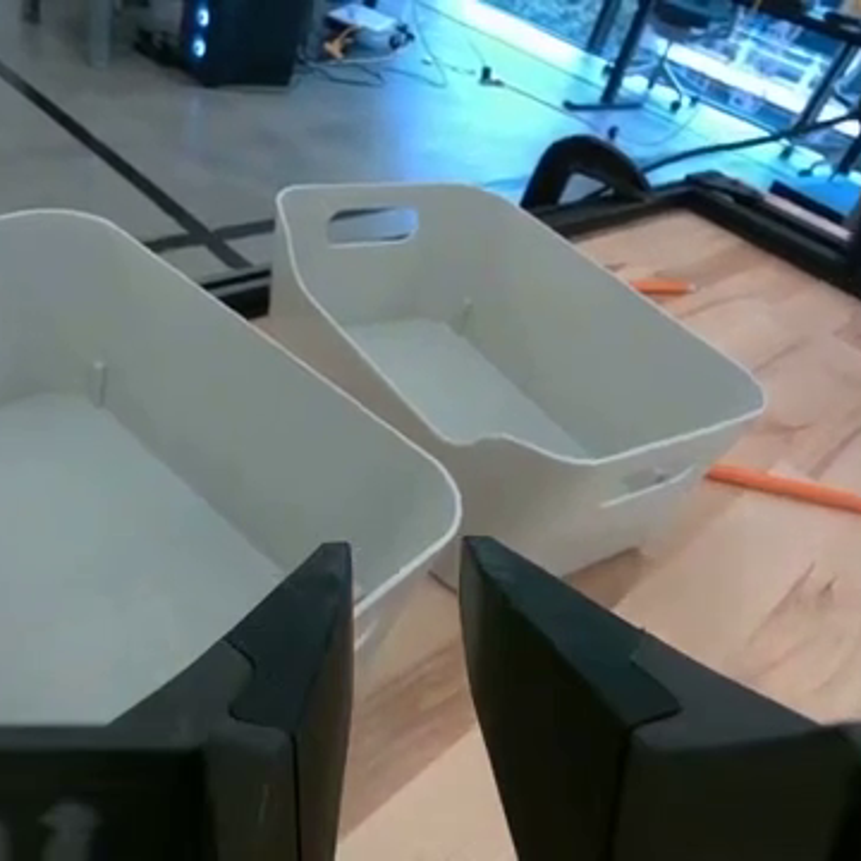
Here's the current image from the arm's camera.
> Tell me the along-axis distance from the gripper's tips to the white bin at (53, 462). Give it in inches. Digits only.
7.1
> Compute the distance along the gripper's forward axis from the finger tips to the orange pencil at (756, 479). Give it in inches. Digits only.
10.7
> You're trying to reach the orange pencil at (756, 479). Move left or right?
right
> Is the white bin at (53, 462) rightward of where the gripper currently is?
no
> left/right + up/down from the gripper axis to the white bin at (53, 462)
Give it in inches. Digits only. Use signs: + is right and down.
(-4.6, 2.2)
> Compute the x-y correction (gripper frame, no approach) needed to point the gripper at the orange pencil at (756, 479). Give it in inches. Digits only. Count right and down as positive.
(8.2, 4.0)
